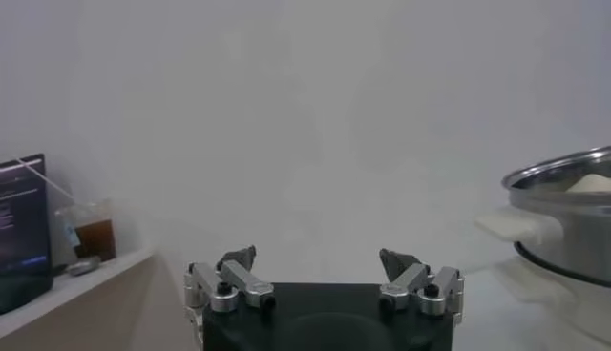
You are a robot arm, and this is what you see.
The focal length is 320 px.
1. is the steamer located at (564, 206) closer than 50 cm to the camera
yes
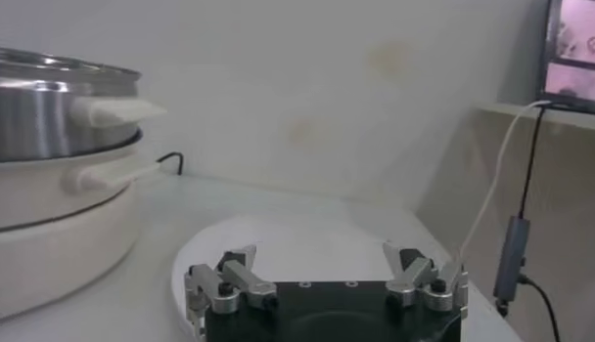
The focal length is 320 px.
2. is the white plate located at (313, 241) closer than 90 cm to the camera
yes
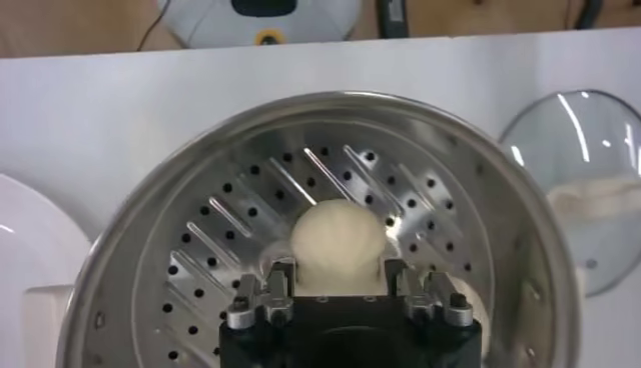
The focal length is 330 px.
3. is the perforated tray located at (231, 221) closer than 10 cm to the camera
no
